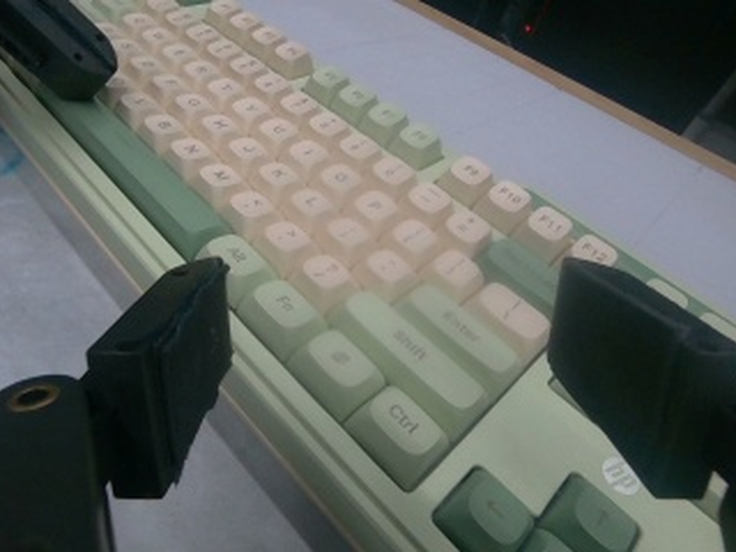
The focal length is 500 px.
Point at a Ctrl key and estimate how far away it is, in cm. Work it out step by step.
Pixel: (394, 431)
Edges: (365, 402), (429, 465)
Span in the image = √((429 - 365)² + (465 - 402)²) = 90 px
Physical span ≈ 2.2 cm
Depth = focal length · physical span / span in the image = 500 · 2.2 / 90 = 12.2 cm
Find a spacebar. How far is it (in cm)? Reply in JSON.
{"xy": [187, 224], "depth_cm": 15.9}
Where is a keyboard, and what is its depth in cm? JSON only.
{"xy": [238, 155], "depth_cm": 18.8}
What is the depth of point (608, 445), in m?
0.14
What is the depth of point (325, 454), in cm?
12.5
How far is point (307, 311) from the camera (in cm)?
14.4
